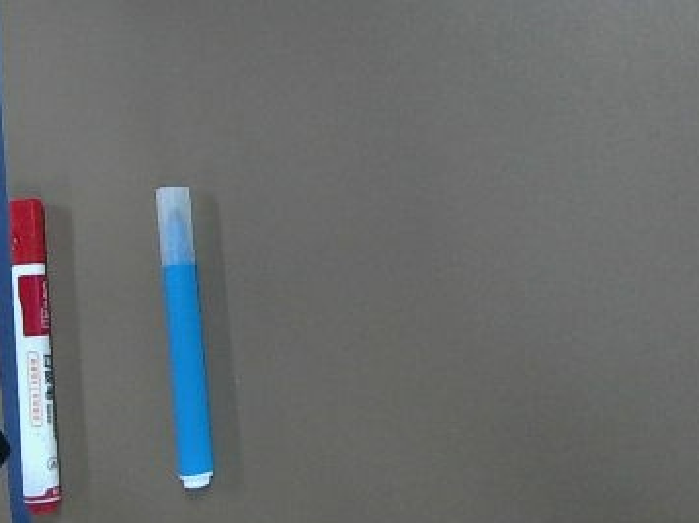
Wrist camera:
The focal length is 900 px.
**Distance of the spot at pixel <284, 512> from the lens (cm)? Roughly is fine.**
Close to 40 centimeters.

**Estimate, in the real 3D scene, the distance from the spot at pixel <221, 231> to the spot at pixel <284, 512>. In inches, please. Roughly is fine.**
About 5 inches apart.

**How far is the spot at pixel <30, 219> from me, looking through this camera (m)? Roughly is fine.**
0.42 meters, roughly.

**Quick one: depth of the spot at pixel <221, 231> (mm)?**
Looks like 409 millimeters.

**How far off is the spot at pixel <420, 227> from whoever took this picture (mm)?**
About 392 millimeters.

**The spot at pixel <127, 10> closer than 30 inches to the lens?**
Yes

